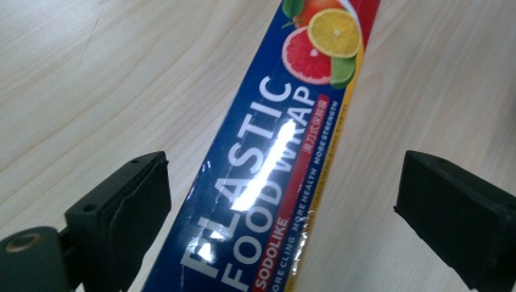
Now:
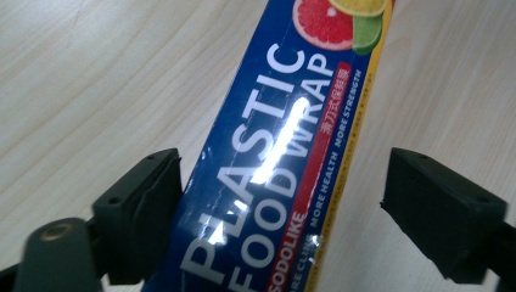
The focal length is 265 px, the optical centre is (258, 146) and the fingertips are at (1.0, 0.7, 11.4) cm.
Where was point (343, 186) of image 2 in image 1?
[320, 198]
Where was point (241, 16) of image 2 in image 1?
[237, 47]
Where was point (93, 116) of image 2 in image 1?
[98, 130]
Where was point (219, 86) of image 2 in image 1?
[215, 109]
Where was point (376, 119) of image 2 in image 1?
[353, 143]
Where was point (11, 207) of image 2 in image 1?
[15, 212]
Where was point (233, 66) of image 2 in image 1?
[228, 91]
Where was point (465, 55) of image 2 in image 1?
[429, 90]
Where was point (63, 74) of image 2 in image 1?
[73, 91]
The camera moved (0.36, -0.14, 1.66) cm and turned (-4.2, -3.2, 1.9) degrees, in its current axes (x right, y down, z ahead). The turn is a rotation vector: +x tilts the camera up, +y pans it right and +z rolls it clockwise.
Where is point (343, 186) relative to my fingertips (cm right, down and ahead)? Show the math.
Same point in image 1: (320, 198)
Lens distortion: small
Without the rotation = (320, 198) rotated by (4.2, 3.2, -1.9) degrees = (336, 176)
Disparity in y = 176 − 186 = -10 px
Pixels from centre = 176 − 146 = 30 px
Depth = (focal length × move down − pixels from centre × move ahead) / disparity = (265 × (-0.14) − 30 × 1.66) / (-10) = (-37.1 − 49.8) / (-10) = -86.9 / (-10) = 8.7 cm
Right of the camera = (x − centre x) × depth / focal length = (343 − 258) × 8.7 / 265 = 2.8 cm
Down from the camera = (y − centre y) × depth / focal length = (186 − 146) × 8.7 / 265 = 1.3 cm
From the fingertips = (right, down, depth) − fingertips = (2.8, 1.3, 8.7) − (1.0, 0.7, 11.4) = (1.8, 0.6, -2.7) cm
Would closing now pinch that exact spot? maybe
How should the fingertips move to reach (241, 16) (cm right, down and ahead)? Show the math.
Same point in image 1: (237, 47)
Lens distortion: small
Without the rotation = (237, 47) rotated by (4.2, 3.2, -1.9) degrees = (248, 25)
Disparity in y = 25 − 16 = 9 px, too small to triangulate
Depth ≈ 16.4 cm
Right of the camera = (x − centre x) × depth / focal length = (241 − 258) × 16.4 / 265 = -1.1 cm
Down from the camera = (y − centre y) × depth / focal length = (16 − 146) × 16.4 / 265 = -8.0 cm
From the fingertips = (right, down, depth) − fingertips = (-1.1, -8.0, 16.4) − (1.0, 0.7, 11.4) = (-2.1, -8.7, 5.0) cm
Would closing now pinch that exact spot? no
